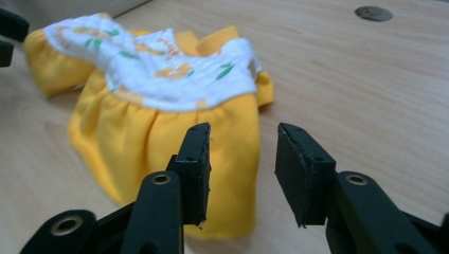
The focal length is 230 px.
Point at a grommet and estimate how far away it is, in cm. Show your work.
Position in the image: (374, 14)
Opposite edges: (355, 12), (391, 15)
Size in pixels = sqrt((391 - 355)^2 + (15 - 12)^2) = 36 px
True size ≈ 4.8 cm
Distance from the camera = focal length * true size / size in pixels = 230 * 4.8 / 36 = 30.7 cm
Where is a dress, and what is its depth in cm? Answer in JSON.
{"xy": [160, 127], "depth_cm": 13.0}
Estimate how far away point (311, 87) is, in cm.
23.5
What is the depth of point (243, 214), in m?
0.116
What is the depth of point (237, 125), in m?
0.115
